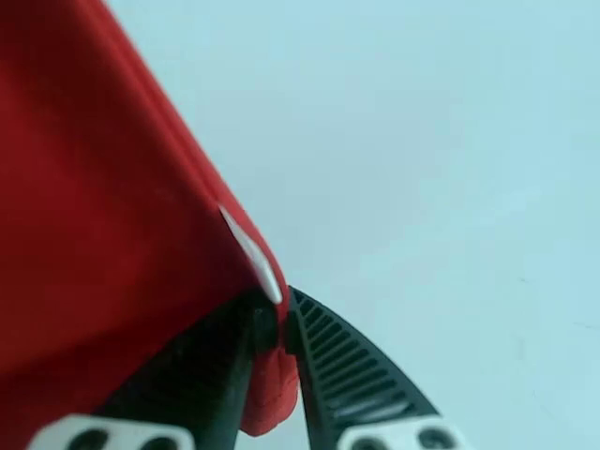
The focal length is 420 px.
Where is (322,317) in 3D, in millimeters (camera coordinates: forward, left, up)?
(116, -4, -25)

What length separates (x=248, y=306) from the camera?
12.4cm

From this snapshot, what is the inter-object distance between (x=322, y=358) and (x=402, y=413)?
23 mm

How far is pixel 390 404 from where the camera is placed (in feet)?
0.281

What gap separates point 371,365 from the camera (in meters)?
0.097

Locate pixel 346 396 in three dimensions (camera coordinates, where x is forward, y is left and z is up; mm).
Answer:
(88, -8, -35)

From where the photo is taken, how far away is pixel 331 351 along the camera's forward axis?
10.2 centimetres

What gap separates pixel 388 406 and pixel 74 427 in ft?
0.187

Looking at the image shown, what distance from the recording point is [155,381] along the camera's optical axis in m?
0.089

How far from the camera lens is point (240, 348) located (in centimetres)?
10.4

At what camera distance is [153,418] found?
0.261 feet

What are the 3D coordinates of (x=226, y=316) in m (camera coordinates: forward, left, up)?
(0.117, 0.023, -0.025)

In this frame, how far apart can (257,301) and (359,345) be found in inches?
1.42

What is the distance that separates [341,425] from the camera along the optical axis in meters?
0.080

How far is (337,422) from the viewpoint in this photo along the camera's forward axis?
8.1 cm
